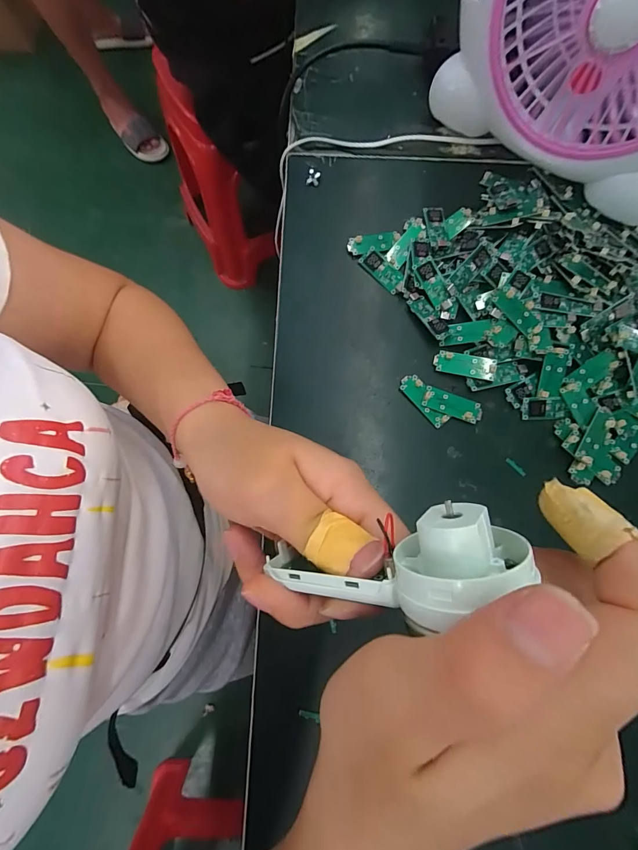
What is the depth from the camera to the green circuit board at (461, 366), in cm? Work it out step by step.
Edges: (433, 360), (495, 371)
True size parallel to the image plane ≈ 5.5 cm
Apparent size = √((495 − 433)² + (371 − 360)²) = 63 px
Focal length ≈ 370 px
Distance from the camera = focal length × true size ÷ apparent size = 370 × 5.5 ÷ 63 = 32.3 cm
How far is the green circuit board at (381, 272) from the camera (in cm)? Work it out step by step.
Edges: (362, 255), (401, 291)
True size parallel to the image plane ≈ 4.9 cm
Apparent size = √((401 − 362)² + (291 − 255)²) = 53 px
Distance from the camera = focal length × true size ÷ apparent size = 370 × 4.9 ÷ 53 = 34.2 cm
